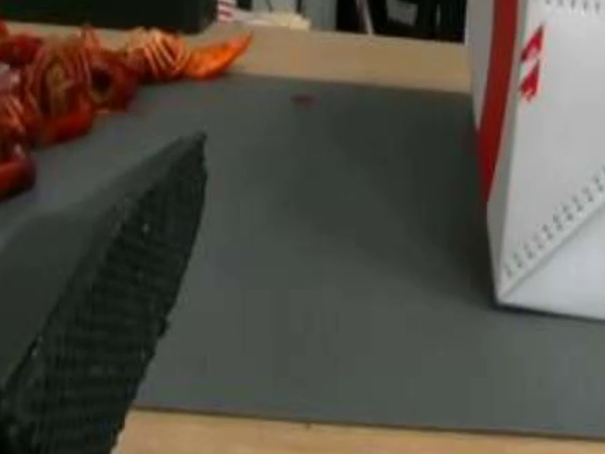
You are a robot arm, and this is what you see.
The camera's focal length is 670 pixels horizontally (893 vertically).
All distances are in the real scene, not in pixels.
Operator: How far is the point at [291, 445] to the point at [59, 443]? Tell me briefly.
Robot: ~0.128 m
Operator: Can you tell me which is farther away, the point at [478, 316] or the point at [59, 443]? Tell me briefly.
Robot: The point at [478, 316] lies farther out.
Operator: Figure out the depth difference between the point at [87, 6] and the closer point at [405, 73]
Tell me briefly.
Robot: Approximately 0.116 m.
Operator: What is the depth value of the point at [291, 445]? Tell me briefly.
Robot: About 0.206 m.
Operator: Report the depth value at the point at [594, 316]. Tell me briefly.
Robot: 0.254 m from the camera.
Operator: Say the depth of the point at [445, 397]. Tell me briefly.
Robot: 0.220 m.
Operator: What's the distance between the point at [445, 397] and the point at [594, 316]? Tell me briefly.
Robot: 0.078 m or so.
